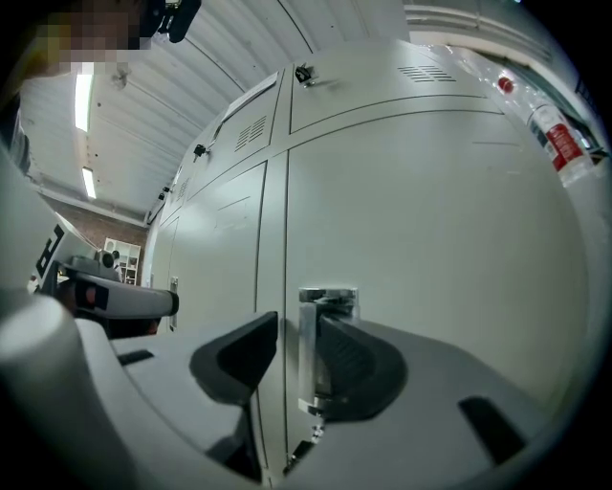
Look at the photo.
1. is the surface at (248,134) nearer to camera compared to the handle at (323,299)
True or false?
False
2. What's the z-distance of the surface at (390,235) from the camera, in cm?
~8.9 cm
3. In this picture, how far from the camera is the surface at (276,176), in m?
~0.147 m
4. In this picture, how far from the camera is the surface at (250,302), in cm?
~13.2 cm
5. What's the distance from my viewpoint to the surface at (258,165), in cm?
~16.4 cm
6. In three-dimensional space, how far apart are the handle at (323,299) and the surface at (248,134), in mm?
~273 mm
